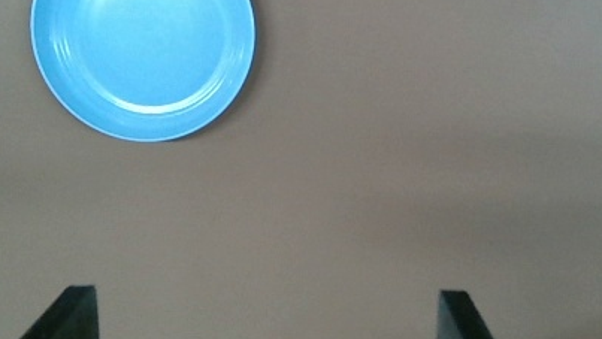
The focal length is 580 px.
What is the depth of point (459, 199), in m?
0.564
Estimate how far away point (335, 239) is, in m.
0.569
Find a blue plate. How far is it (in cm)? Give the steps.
Location: (144, 17)
Endpoints: (32, 29), (254, 29)
Size in the image = 254 - 32 = 222 px
True size ~ 19.9 cm
Distance from the camera = focal length * true size / size in the image = 580 * 19.9 / 222 = 52.0 cm
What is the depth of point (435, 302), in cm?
58.0
